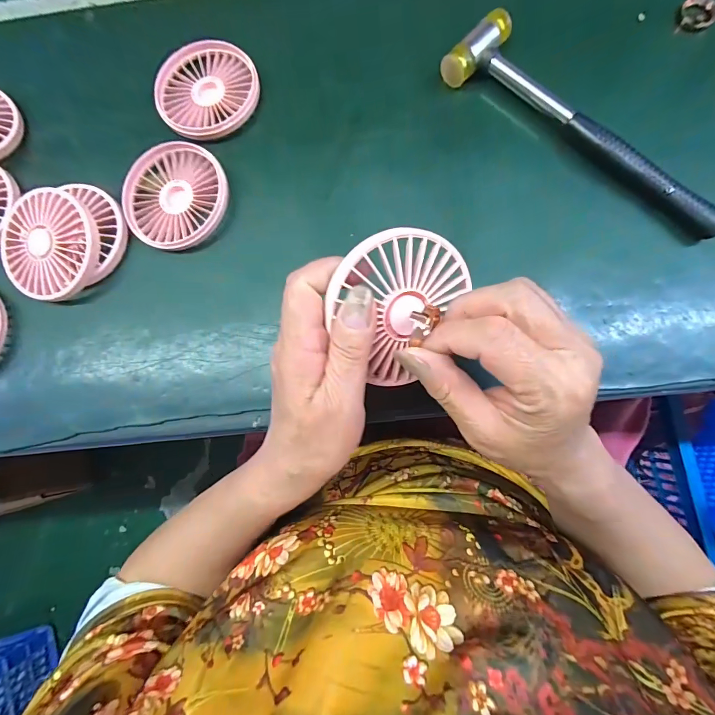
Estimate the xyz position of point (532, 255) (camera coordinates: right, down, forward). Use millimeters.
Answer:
(138, -80, 289)

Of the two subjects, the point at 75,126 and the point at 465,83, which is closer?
the point at 465,83

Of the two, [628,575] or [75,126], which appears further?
[75,126]

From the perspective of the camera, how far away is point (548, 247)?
0.286 meters

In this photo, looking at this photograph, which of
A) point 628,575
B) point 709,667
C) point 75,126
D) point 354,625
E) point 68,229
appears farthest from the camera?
point 75,126

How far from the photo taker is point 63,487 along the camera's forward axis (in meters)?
0.866

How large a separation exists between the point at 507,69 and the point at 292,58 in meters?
0.184

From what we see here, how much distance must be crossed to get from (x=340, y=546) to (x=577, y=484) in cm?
13.8

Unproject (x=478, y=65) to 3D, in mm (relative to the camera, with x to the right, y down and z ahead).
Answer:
(96, -233, 292)

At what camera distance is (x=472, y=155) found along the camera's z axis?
301 millimetres

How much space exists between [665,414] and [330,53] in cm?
68.8

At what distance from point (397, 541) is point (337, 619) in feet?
0.186

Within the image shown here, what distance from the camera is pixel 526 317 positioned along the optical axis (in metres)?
0.164

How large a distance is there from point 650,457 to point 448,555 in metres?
0.650

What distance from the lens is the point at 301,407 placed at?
0.586ft

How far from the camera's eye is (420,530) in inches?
8.88

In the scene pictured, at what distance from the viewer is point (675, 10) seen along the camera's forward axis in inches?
11.63

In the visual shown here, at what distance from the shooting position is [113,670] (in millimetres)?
185

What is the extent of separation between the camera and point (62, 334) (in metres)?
0.307

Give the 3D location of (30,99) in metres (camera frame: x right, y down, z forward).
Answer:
(-0.305, -0.241, 0.342)

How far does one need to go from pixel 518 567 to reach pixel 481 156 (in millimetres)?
297

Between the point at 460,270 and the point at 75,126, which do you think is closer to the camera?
the point at 460,270

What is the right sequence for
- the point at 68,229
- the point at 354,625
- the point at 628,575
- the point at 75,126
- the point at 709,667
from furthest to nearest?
the point at 75,126 > the point at 68,229 > the point at 628,575 > the point at 709,667 > the point at 354,625
